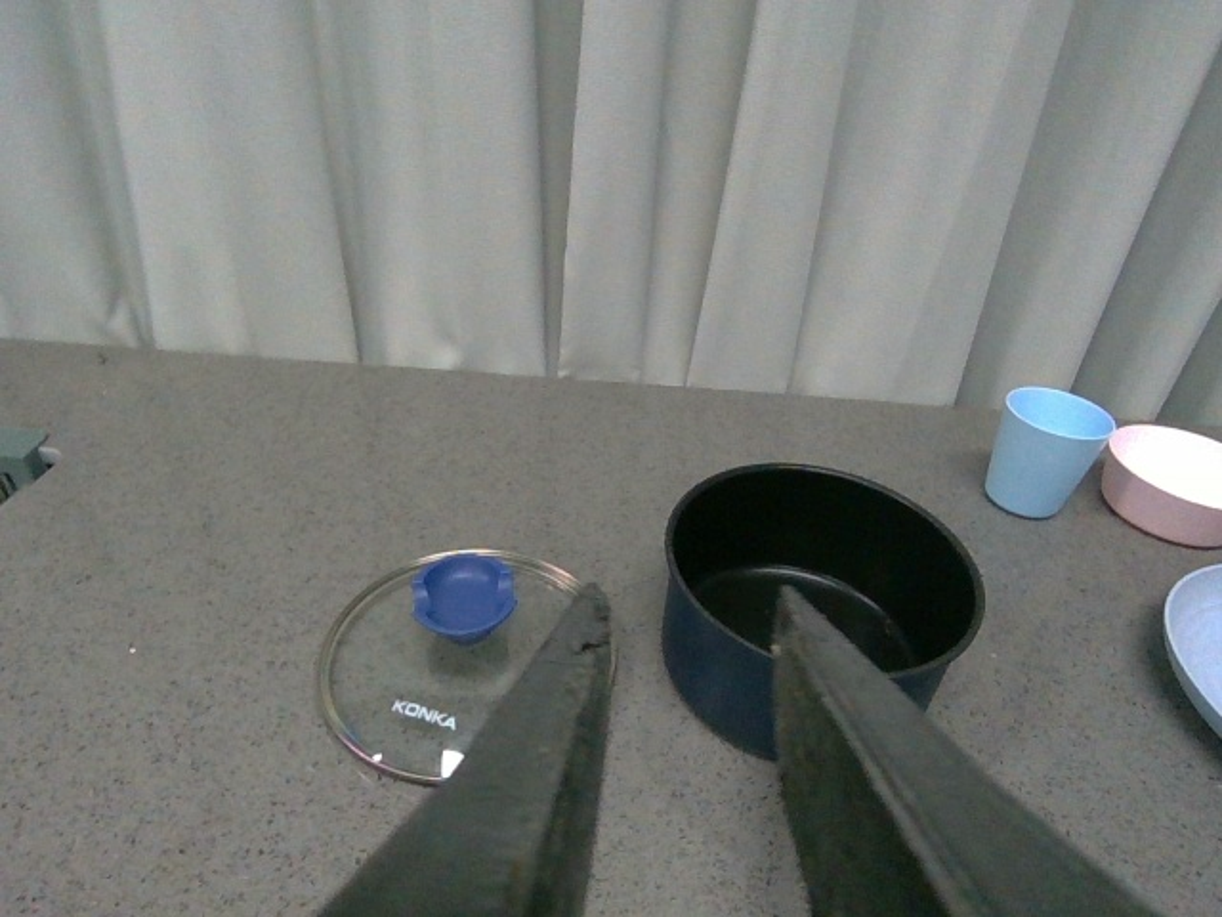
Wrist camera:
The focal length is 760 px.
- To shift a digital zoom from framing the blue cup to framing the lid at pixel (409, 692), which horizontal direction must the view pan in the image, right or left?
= left
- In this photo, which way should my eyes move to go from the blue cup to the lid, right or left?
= left
